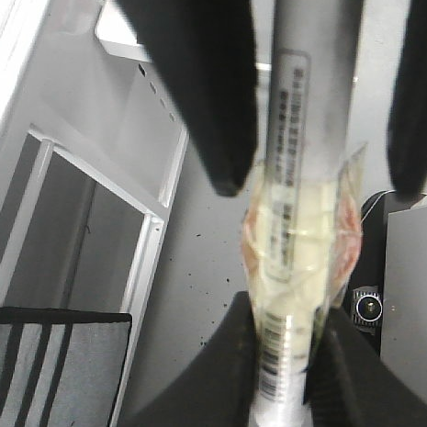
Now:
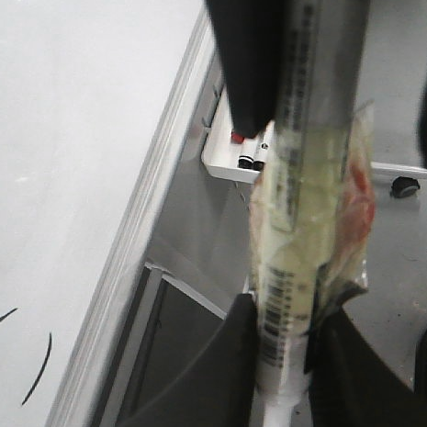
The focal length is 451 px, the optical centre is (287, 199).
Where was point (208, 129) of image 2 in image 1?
[102, 2]
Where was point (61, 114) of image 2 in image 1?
out of view
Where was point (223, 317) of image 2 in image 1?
[137, 205]
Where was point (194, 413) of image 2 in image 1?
on the gripper
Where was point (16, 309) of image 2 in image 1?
out of view
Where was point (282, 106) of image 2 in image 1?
moved
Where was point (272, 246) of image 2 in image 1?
moved
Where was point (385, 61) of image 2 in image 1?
out of view
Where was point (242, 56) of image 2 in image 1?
moved
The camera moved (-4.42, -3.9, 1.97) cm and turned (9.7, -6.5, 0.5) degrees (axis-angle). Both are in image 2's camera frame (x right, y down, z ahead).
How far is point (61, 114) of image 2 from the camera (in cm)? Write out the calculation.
In image 1: out of view, so can't triangulate
Depth: about 24.6 cm
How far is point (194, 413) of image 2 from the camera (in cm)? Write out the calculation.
In image 1: it moves with the camera, so can't triangulate
Depth: about 6.5 cm
